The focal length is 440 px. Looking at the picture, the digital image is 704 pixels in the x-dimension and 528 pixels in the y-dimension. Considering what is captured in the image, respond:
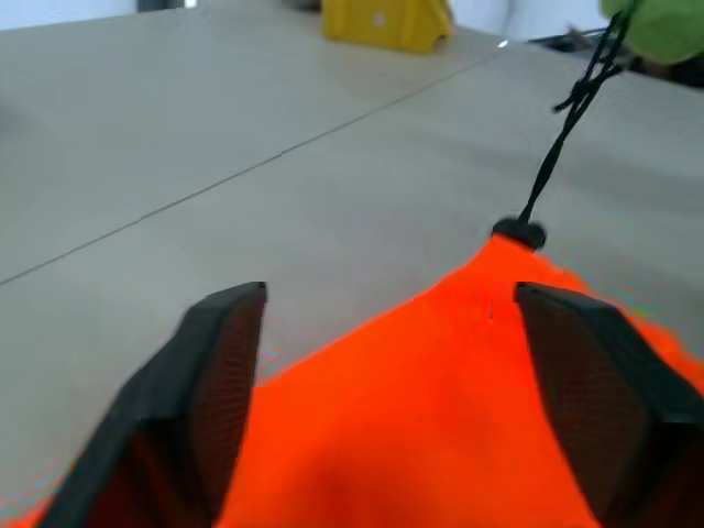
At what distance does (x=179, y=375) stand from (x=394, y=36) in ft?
1.900

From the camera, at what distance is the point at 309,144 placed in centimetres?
33.8

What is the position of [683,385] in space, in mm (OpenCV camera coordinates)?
(48, 17, 62)

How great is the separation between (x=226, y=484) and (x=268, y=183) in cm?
24.0

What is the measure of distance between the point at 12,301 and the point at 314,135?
0.766 ft

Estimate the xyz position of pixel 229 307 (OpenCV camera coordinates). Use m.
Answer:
(-0.022, 0.008, 0.078)

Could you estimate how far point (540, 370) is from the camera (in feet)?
0.299

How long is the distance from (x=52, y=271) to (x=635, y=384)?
0.242 m

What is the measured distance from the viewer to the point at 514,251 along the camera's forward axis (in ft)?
0.746

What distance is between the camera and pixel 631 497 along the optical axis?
6.4cm

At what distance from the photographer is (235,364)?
77 millimetres

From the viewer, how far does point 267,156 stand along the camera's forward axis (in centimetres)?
31.8

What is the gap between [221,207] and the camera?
0.873ft

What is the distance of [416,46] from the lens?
555mm

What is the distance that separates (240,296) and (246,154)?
0.836ft

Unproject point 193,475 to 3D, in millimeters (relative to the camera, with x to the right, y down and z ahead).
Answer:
(-23, 31, 63)

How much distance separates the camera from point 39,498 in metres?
0.136
